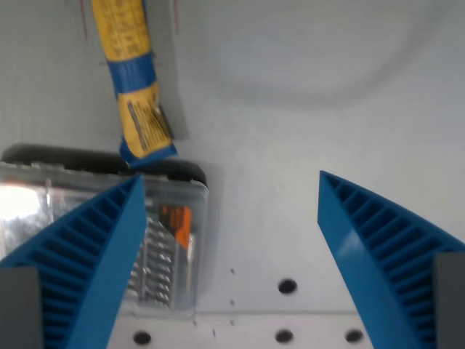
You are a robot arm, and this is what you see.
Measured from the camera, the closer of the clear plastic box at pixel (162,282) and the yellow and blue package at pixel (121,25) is the yellow and blue package.
